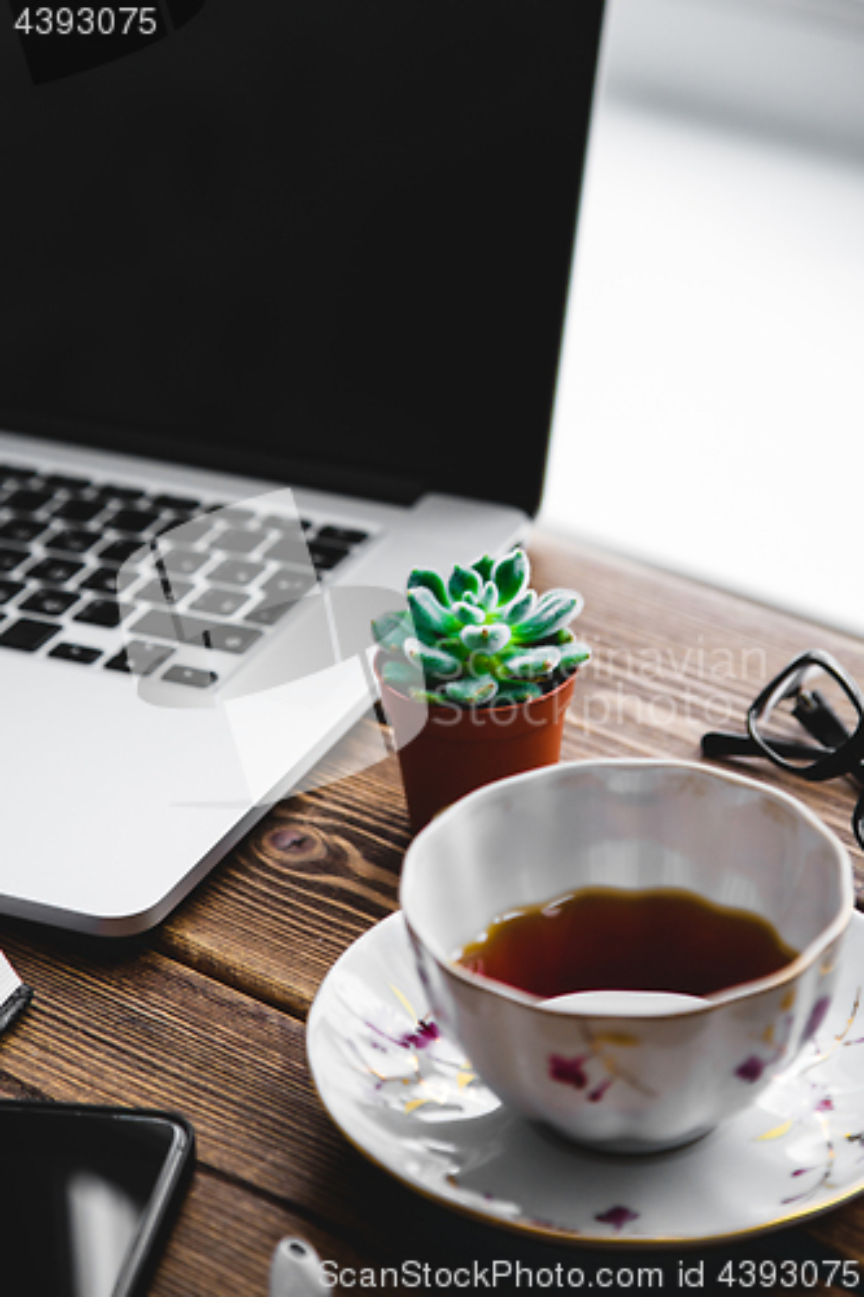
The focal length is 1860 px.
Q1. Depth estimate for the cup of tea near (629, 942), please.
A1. About 0.454 metres.

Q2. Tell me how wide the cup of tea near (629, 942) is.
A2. About 0.101 metres.

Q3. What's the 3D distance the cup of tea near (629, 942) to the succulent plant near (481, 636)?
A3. About 0.092 metres.

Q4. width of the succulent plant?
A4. About 0.052 metres.

